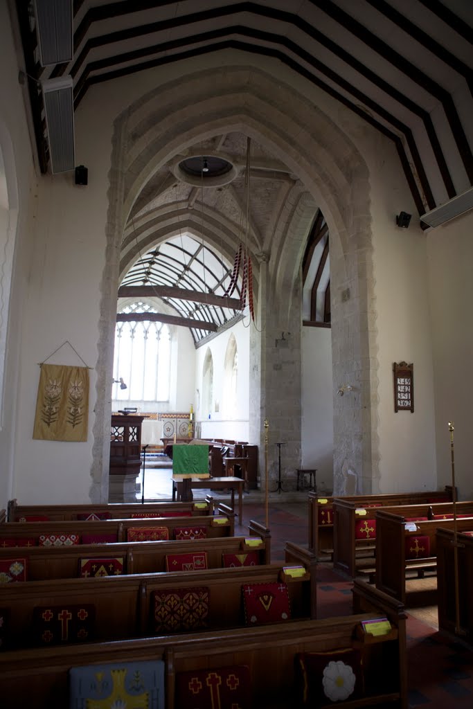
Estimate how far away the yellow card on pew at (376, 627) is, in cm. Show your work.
Edges: (363, 629), (391, 626)
Actual size ≈ 11.3 cm
Apparent size = √((391 - 363)² + (629 - 626)²) = 28 px
Focal length ≈ 500 px
Depth = focal length · actual size / apparent size = 500 · 11.3 / 28 = 201.8 cm
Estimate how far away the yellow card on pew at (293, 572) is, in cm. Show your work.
Edges: (282, 572), (306, 571)
Actual size ≈ 12.1 cm
Apparent size = √((306 - 282)² + (572 - 571)²) = 24 px
Depth = focal length · actual size / apparent size = 500 · 12.1 / 24 = 252.1 cm
